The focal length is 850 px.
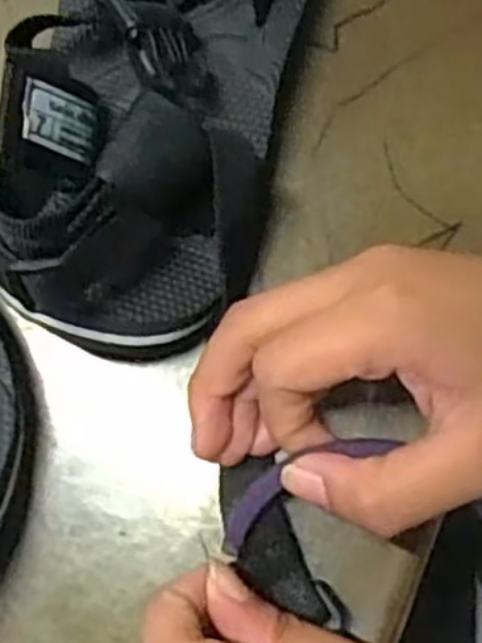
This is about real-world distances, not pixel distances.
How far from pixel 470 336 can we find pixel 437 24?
0.498 feet

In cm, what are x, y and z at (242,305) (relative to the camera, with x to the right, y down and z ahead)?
(0.1, -0.6, 26.2)

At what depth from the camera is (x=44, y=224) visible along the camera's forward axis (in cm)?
24.1

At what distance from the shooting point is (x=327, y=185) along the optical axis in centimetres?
31.0

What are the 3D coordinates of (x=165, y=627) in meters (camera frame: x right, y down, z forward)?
(-0.019, 0.077, 0.234)

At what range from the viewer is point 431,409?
0.802 feet

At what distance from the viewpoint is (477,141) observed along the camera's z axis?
1.024 ft

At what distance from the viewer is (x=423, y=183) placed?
30.8 centimetres

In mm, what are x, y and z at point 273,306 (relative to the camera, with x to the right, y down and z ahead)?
(10, -6, 256)

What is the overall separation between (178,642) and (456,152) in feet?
0.63

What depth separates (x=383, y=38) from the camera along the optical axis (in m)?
0.32

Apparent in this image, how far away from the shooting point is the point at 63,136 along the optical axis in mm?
261

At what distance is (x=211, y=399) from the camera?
0.885 ft

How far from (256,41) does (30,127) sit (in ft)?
0.29

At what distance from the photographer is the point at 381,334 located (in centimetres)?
23.5
